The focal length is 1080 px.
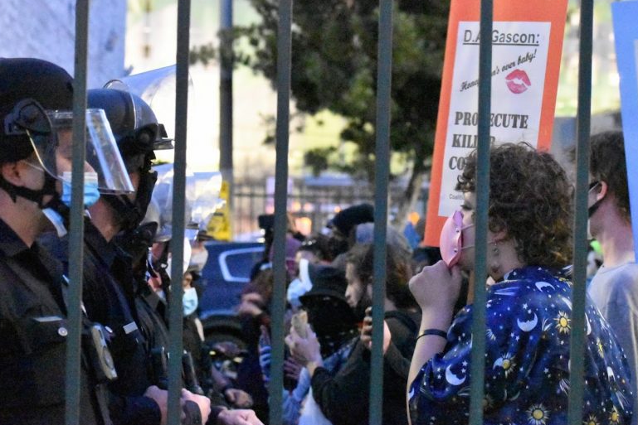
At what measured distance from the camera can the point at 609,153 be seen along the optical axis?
10.9 feet

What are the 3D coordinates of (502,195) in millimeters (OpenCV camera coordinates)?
(450, -41, 2644)

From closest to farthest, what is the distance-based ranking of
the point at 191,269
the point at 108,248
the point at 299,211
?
the point at 108,248, the point at 191,269, the point at 299,211

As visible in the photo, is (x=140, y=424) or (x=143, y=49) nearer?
(x=140, y=424)

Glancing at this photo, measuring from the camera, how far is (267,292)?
7.40 metres

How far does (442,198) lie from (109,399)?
132cm

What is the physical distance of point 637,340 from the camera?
125 inches

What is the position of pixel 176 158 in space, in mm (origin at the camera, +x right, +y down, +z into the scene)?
(-275, -104, 2072)

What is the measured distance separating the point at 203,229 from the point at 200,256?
3.88 ft

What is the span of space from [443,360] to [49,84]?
1.11 metres

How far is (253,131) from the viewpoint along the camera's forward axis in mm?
31197

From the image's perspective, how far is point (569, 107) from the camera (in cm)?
2673

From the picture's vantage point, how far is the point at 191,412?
299 centimetres

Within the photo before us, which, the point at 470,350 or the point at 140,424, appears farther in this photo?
the point at 140,424

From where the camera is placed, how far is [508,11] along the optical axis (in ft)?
11.5

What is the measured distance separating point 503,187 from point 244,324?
488cm

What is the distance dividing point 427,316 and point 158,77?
5.18 feet

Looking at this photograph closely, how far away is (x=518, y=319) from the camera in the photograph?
7.99ft

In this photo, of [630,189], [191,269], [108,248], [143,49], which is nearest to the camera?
[630,189]

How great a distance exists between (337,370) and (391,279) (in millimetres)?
433

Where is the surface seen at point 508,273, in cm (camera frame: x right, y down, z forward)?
(46, 15, 263)

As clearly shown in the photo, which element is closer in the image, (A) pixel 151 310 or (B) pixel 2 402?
(B) pixel 2 402

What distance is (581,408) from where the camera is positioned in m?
2.10
